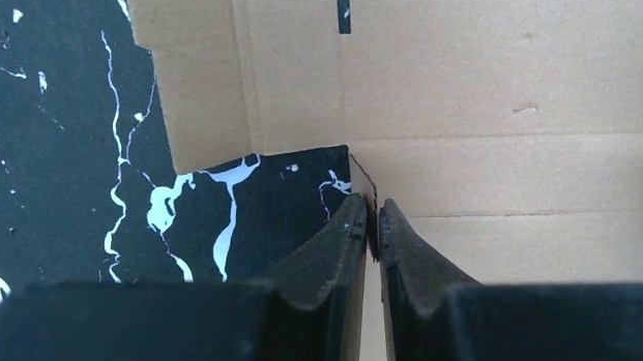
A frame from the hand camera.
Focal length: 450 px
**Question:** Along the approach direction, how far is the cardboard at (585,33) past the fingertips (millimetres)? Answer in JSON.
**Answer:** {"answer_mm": 47}

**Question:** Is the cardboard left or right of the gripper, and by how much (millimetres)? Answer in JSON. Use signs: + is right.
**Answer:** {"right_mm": 73}

